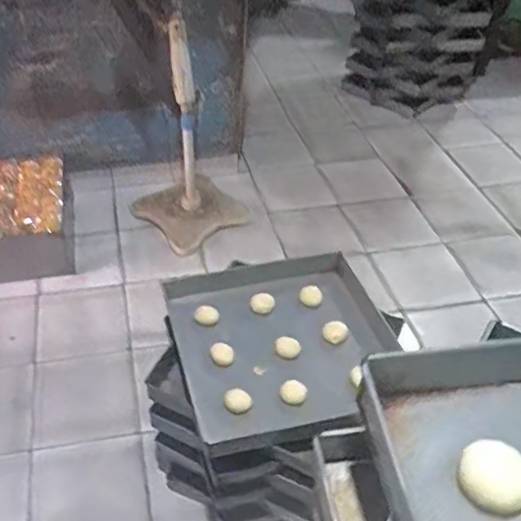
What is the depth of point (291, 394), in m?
1.18
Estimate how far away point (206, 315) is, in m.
1.33
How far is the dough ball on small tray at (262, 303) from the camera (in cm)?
137.9
